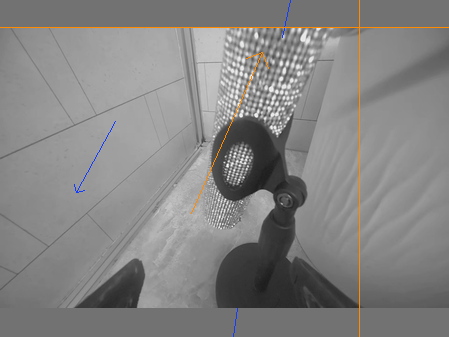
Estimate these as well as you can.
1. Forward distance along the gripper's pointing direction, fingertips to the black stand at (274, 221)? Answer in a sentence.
The axial distance from the jaws to the black stand at (274, 221) is 0.8 in.
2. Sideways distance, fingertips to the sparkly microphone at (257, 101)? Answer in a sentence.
The arm's lateral step to align the jaws with the sparkly microphone at (257, 101) is 0.8 in right.
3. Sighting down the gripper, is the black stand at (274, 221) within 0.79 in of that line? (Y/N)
N.
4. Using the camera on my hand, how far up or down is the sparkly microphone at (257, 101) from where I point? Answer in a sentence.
In the wrist view, the vertical jog that puts the tool tip in line with the sparkly microphone at (257, 101) is 3.3 in up.
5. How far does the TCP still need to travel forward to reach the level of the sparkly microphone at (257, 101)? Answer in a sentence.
The forward distance from the fingertips along the approach axis to the sparkly microphone at (257, 101) is 0.9 in.
